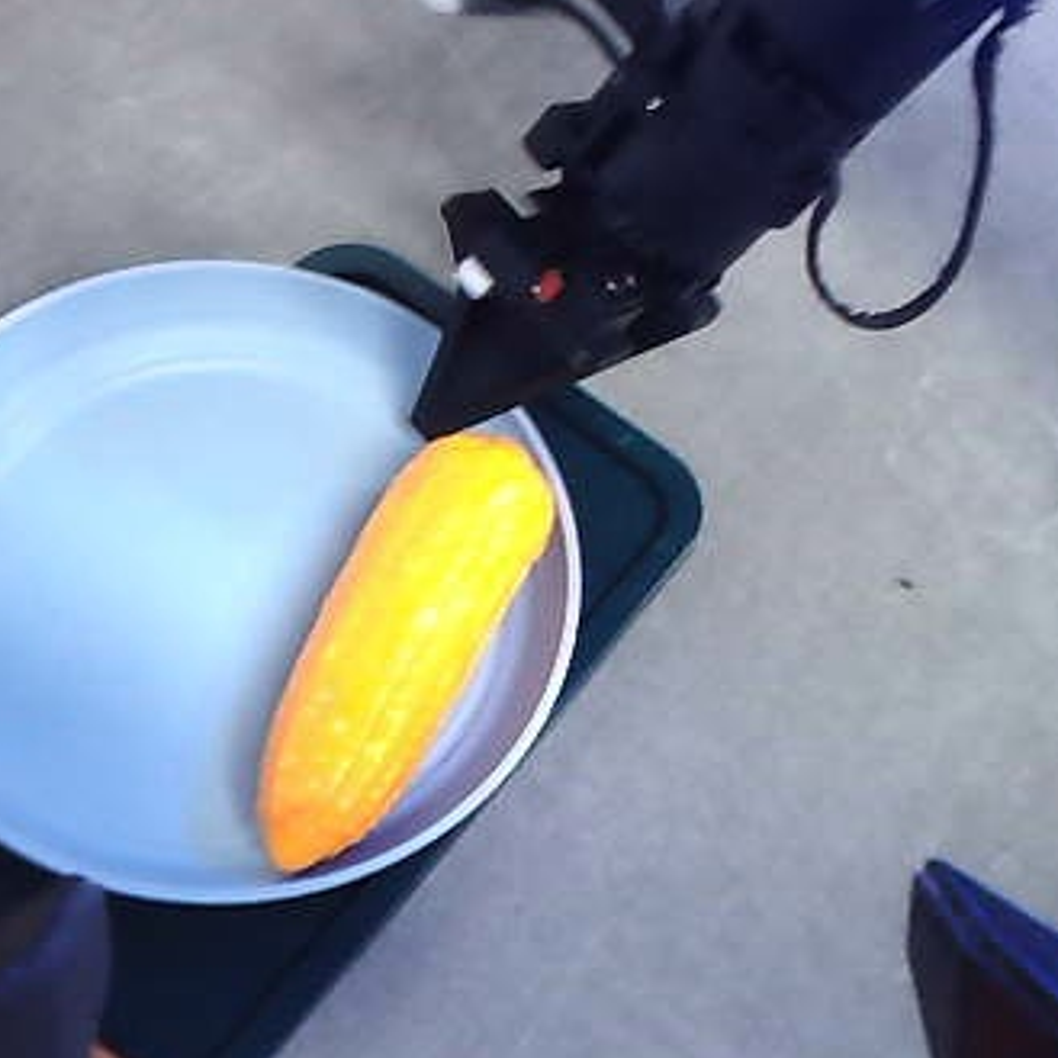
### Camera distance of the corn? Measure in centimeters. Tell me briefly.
About 42.0 cm from the camera.

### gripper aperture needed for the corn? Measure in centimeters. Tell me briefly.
roughly 4.7 cm

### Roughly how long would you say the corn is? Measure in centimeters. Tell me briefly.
I'd say 14.0 cm.

